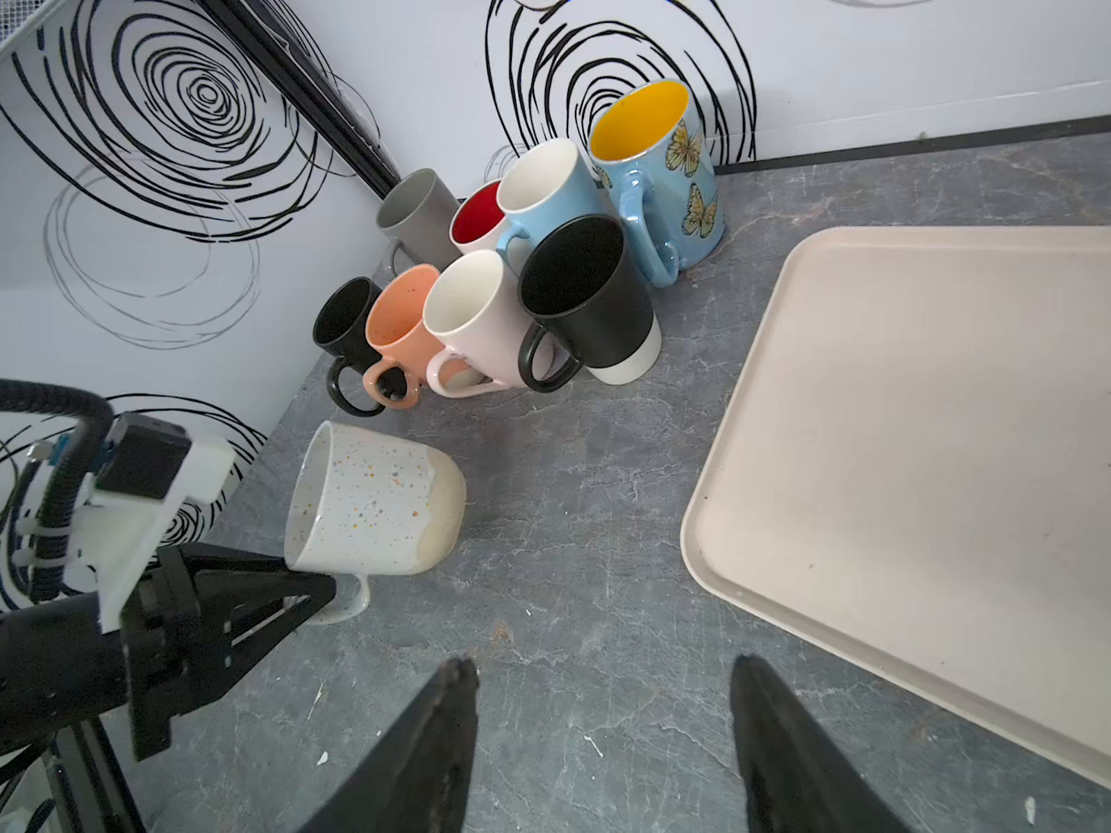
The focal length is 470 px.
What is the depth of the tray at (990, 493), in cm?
25.6
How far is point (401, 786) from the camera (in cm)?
6.1
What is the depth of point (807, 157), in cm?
43.8
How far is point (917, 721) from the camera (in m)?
0.222
